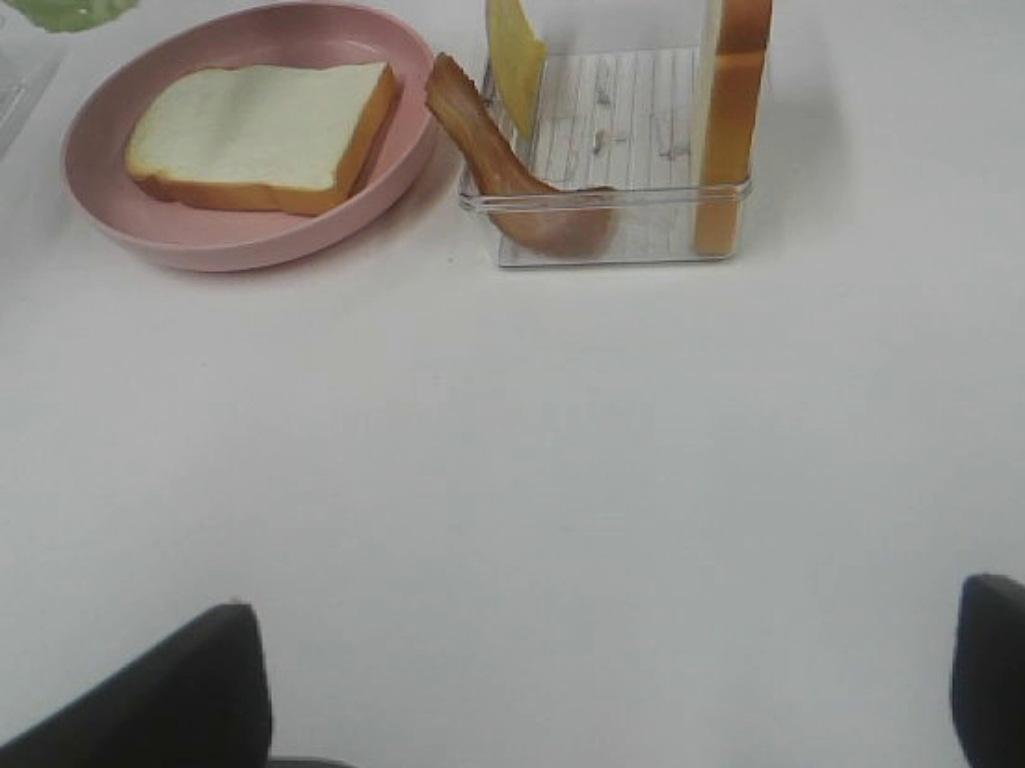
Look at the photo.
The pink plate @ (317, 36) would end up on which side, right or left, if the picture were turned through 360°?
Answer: Left
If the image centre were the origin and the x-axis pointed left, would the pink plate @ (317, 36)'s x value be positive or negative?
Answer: Positive
